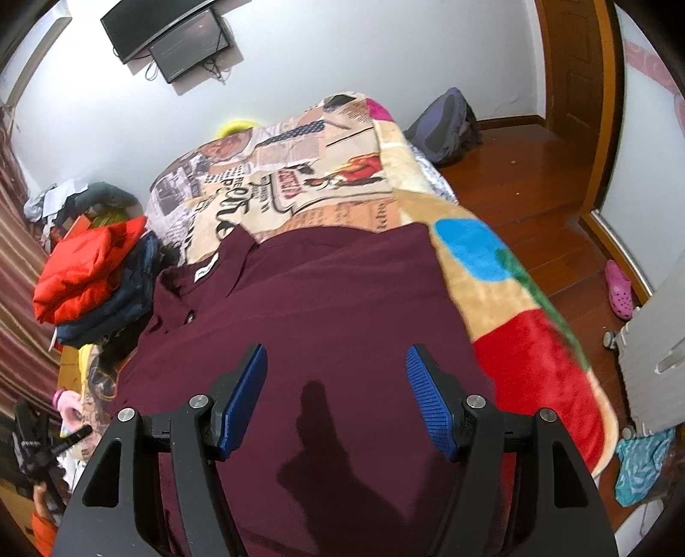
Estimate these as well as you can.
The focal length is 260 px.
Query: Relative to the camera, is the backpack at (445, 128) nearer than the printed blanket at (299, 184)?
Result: no
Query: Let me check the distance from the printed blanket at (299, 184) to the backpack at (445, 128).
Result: 40.3 inches
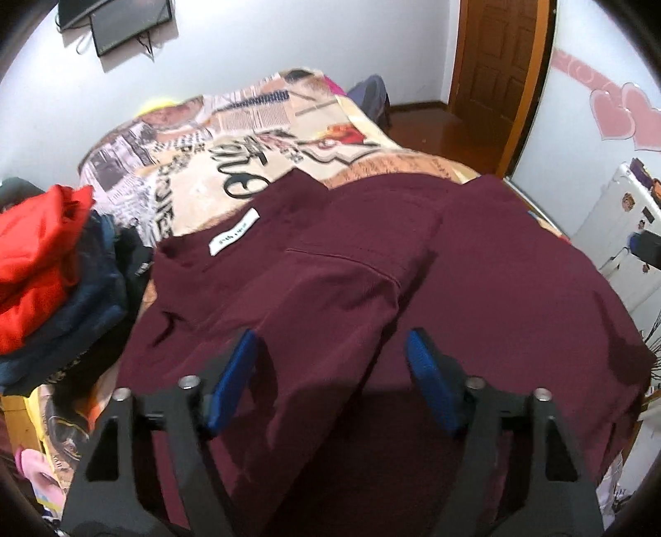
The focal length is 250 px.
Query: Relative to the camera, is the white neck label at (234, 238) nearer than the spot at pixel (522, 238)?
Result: no
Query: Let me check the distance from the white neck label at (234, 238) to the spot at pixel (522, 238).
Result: 10.6 inches
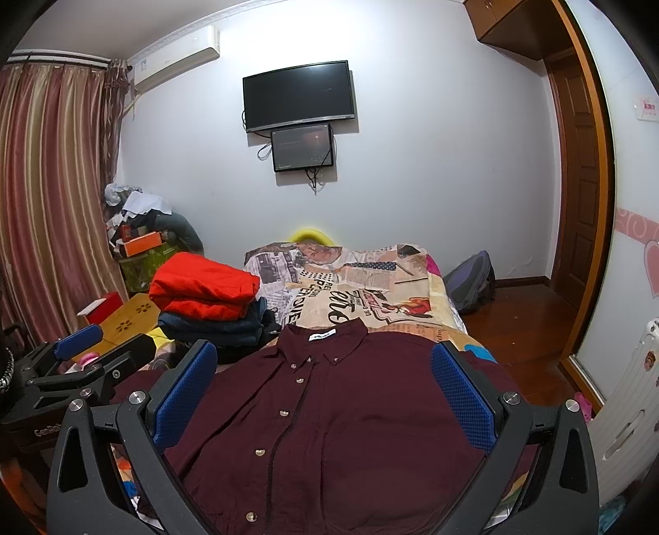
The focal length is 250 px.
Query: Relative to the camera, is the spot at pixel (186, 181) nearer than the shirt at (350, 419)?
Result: no
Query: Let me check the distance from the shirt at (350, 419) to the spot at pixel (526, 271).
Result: 85.2 inches
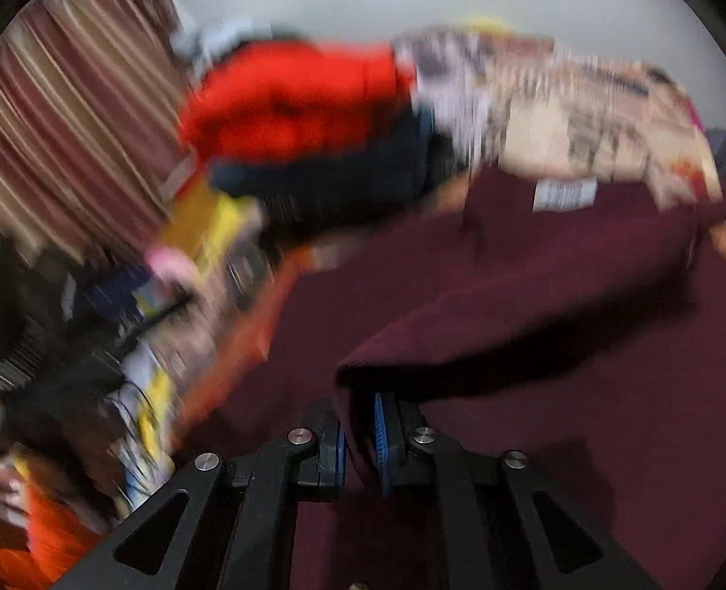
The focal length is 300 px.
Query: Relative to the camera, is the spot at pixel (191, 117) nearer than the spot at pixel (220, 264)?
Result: yes
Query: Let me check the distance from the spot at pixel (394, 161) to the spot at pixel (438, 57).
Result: 16.2 inches
